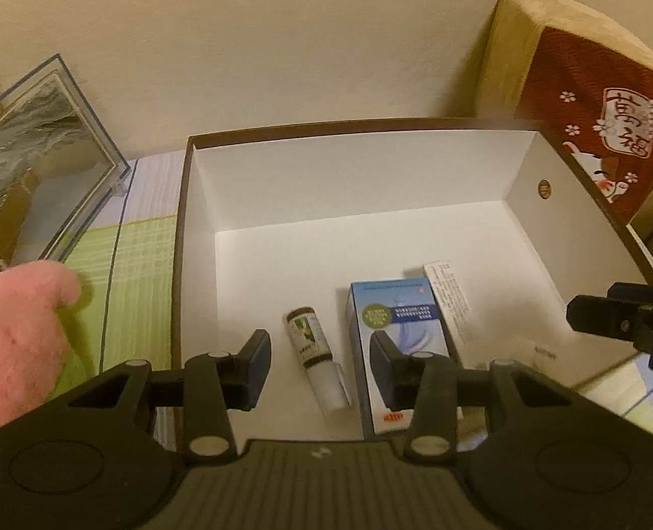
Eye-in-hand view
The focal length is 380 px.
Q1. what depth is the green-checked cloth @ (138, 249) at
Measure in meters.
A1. 0.351m.

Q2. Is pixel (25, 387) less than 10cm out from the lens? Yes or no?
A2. No.

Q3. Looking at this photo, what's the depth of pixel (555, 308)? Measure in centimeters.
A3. 33.1cm.

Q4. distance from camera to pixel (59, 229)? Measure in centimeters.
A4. 32.1cm.

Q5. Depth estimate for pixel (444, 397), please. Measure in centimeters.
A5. 7.9cm.

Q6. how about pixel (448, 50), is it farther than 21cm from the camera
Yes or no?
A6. Yes.

